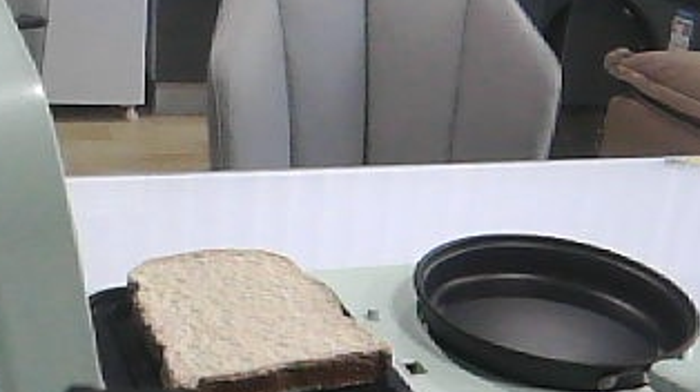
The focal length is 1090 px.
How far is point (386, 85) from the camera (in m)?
1.514
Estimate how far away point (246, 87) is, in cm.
134.8
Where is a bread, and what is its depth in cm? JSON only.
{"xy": [246, 330], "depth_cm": 54.1}
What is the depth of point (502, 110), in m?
1.502
